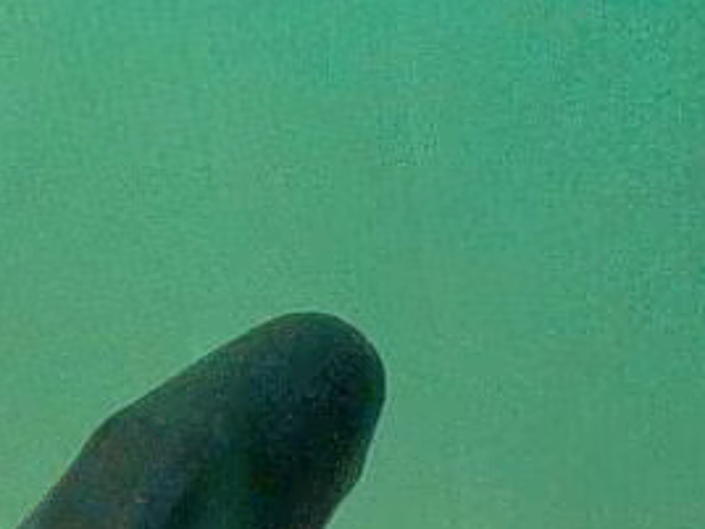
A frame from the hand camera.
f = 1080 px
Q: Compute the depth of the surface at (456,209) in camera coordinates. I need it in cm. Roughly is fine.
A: 21
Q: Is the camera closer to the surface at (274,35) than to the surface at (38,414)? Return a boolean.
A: True
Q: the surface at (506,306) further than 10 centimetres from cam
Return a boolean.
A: True
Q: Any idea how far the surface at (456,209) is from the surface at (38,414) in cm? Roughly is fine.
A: 11
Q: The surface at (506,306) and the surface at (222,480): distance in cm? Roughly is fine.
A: 15
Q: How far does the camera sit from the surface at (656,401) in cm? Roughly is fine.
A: 21
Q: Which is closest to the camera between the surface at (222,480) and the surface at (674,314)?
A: surface at (222,480)
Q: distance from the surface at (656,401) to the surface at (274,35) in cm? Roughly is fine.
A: 10
